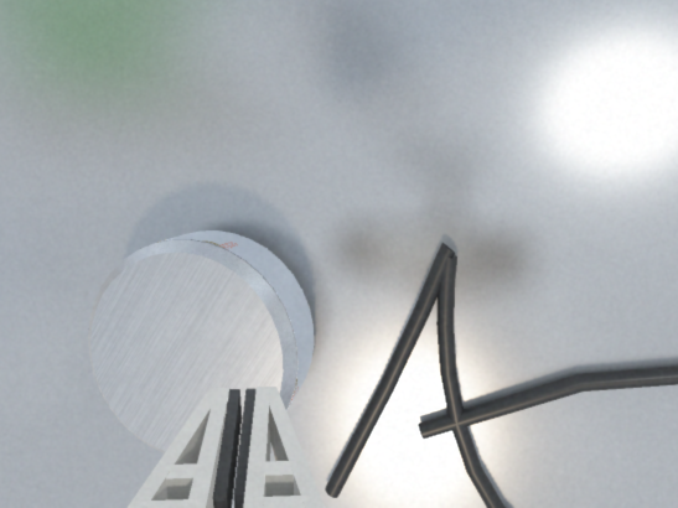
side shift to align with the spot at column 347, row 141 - Right: 3 cm.
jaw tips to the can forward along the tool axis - 8 cm.
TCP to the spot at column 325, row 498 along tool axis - 8 cm.
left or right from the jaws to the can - Left.
